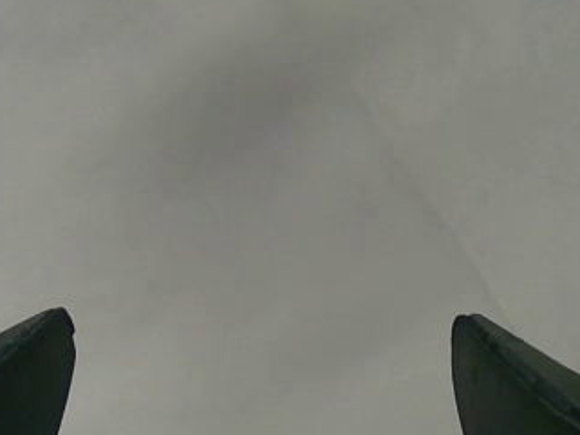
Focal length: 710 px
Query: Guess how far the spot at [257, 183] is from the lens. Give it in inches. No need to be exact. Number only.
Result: 12
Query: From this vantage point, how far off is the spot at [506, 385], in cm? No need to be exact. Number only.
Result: 11
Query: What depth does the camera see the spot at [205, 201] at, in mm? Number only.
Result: 311
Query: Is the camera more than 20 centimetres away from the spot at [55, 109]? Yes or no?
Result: yes
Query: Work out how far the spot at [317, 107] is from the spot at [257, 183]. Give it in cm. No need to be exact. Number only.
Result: 4
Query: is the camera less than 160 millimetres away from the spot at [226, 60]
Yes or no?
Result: no
